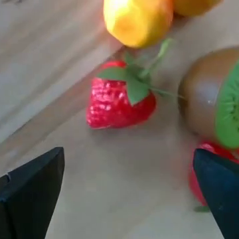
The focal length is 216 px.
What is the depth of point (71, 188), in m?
0.119
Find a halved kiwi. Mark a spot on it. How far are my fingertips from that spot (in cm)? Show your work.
Where the fingertips would meet: pixel (127, 158), depth ≈ 11.0 cm
Halved kiwi: pixel (233, 93), depth ≈ 8.9 cm
Ahead = object depth − fingertip depth = 8.9 − 11.0 = -2.1 cm
Right of the fingertips ≈ 4.3 cm
Down from the fingertips ≈ -3.1 cm
Distance = √(ahead² + right² + down²) = √((-2.1)² + 4.3² + (-3.1)²) = 5.7 cm
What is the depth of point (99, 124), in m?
0.103
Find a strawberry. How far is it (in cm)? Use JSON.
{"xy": [117, 103], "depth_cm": 9.1}
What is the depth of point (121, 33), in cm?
9.4
